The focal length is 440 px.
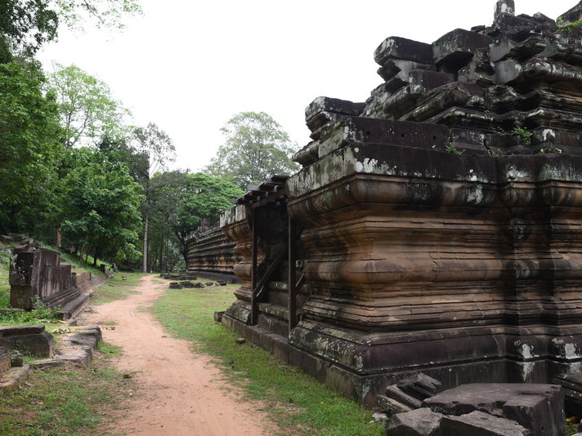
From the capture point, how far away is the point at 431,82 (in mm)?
5262

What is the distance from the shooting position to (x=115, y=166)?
933 inches

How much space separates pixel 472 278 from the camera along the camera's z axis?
438 cm

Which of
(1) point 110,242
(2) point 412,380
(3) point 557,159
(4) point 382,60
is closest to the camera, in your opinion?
(2) point 412,380

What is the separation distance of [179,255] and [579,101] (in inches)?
1960

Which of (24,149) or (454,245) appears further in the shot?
(24,149)

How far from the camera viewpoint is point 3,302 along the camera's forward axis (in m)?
8.40

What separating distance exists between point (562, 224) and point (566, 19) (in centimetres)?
454

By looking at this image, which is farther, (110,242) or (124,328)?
(110,242)

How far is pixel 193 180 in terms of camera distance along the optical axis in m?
39.0

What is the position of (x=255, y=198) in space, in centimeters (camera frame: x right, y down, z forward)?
(-54, -29, 678)

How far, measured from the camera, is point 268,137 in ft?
152

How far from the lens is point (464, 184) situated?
4199 millimetres

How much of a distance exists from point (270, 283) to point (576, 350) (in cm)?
429

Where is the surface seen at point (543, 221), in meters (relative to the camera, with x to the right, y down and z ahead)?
(2.46, 0.04, 4.36)

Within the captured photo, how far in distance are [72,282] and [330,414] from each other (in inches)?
449

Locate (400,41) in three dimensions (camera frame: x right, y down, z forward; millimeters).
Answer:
(1386, -2232, 5611)

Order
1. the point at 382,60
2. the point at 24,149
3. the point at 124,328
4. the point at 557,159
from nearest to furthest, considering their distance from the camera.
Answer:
1. the point at 557,159
2. the point at 382,60
3. the point at 124,328
4. the point at 24,149

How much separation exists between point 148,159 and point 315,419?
3397cm

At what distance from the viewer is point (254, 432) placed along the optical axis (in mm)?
3398

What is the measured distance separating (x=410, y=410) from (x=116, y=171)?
2220 centimetres

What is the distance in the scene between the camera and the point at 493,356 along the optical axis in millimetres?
4198

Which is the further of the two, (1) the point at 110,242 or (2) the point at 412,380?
(1) the point at 110,242
